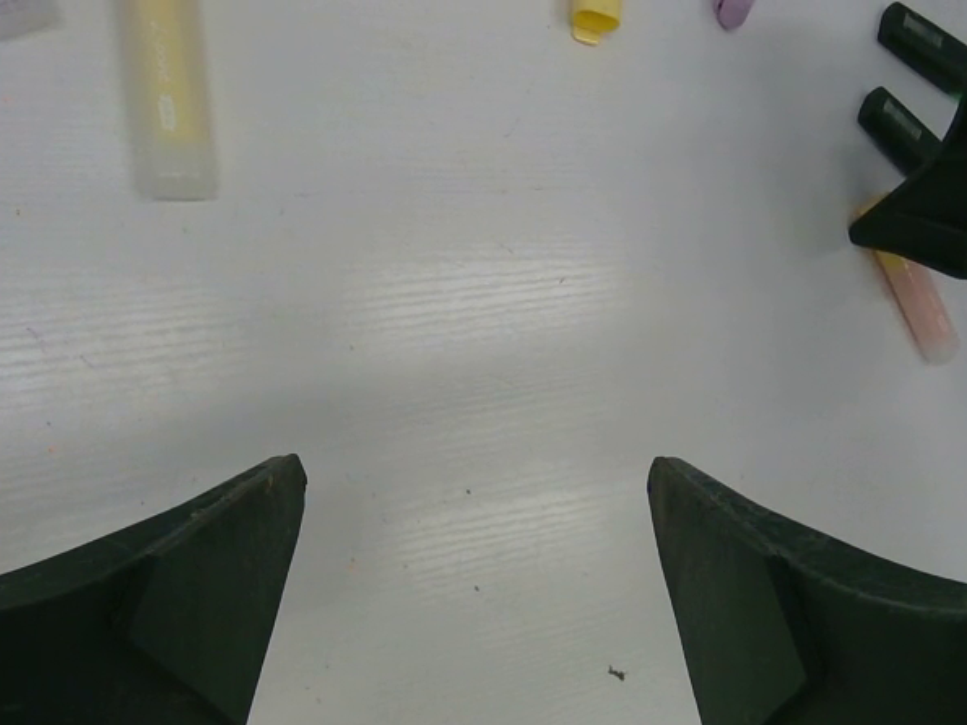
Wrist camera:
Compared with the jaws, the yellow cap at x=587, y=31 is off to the right.
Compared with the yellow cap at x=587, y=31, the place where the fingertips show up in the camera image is lower.
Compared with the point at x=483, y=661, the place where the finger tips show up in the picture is higher.
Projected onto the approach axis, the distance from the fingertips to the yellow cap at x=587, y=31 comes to 10 inches.
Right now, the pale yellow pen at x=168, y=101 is 8 inches from the gripper tips.
